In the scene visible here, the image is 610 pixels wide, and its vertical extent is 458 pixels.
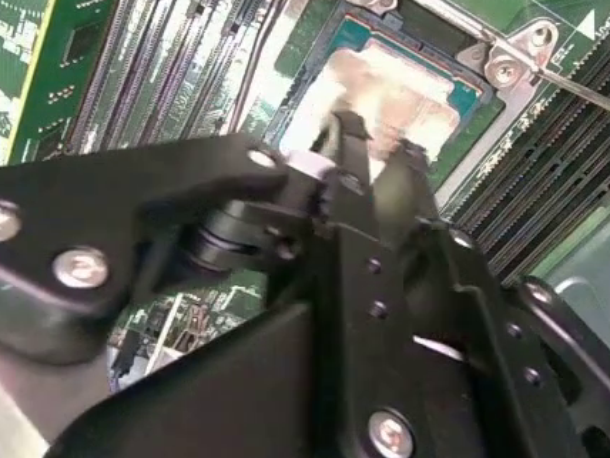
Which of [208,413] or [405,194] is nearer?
[208,413]

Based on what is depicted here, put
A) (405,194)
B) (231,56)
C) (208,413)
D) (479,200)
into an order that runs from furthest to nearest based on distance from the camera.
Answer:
(479,200) → (231,56) → (405,194) → (208,413)

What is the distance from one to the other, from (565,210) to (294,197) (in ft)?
0.38

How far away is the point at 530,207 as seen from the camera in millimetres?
185

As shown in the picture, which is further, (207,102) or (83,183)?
(207,102)

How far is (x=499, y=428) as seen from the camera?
0.255 feet

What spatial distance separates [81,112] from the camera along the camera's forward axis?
0.17 meters

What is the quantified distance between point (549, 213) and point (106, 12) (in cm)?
14.9

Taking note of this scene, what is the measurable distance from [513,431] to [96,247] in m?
0.06

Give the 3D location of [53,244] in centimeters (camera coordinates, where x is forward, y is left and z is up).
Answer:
(6.8, 3.0, -0.2)

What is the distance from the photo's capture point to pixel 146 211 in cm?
8.3

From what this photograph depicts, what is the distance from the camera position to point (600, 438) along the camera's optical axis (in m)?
0.10

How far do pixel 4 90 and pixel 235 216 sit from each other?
0.11 metres

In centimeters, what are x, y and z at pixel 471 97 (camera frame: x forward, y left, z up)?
(15.9, -4.8, 3.8)

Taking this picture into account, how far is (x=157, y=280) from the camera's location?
9.8cm

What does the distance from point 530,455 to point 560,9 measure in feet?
0.40

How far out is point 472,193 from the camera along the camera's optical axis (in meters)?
0.18

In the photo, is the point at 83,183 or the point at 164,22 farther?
the point at 164,22

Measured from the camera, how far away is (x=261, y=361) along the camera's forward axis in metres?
0.07

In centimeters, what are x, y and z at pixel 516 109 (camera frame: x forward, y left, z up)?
(16.3, -6.3, 3.6)

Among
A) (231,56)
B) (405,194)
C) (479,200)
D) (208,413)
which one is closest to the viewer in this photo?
(208,413)

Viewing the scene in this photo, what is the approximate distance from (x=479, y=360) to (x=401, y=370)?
0.072 feet

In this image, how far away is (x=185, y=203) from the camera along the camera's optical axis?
3.57 inches
